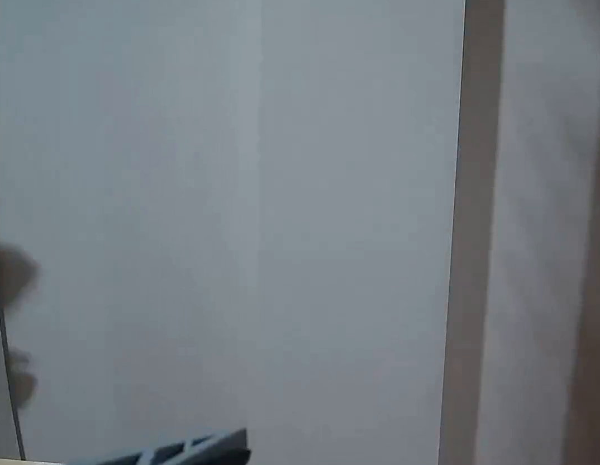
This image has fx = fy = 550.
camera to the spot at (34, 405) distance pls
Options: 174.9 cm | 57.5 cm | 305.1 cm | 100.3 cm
174.9 cm
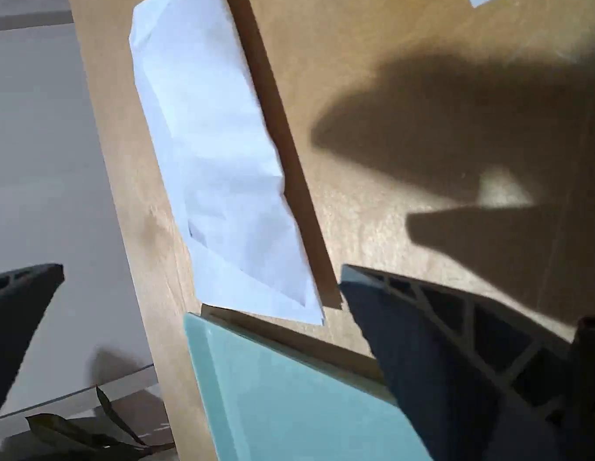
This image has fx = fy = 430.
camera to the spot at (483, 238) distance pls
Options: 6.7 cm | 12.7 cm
12.7 cm
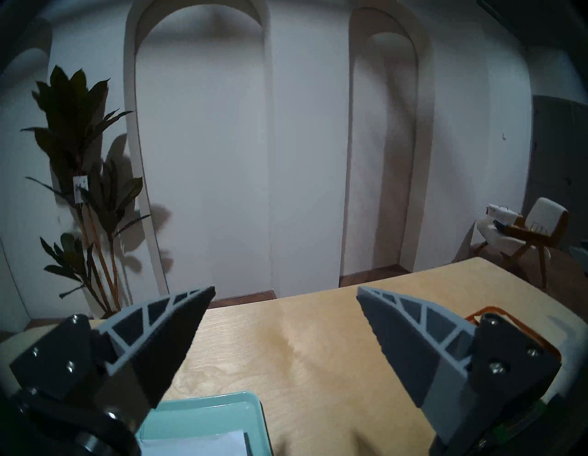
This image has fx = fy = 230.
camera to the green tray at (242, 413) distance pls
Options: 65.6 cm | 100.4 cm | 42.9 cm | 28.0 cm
28.0 cm
